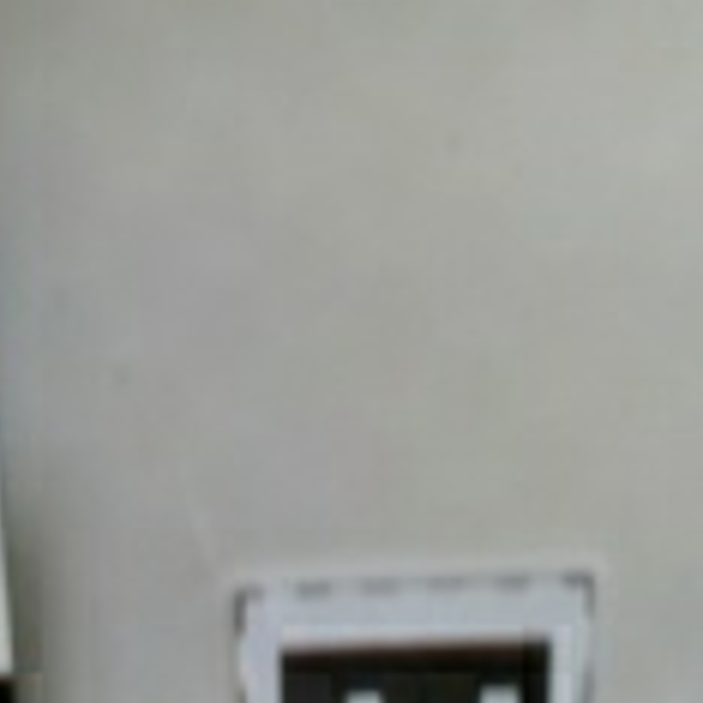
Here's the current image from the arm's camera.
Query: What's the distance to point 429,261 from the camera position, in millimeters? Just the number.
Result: 61
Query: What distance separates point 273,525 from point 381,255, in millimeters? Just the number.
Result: 13
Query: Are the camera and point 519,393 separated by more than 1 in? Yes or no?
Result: Yes
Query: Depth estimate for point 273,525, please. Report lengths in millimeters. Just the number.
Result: 64
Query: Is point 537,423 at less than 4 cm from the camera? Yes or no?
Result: No
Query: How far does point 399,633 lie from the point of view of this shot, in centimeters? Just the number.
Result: 6.5
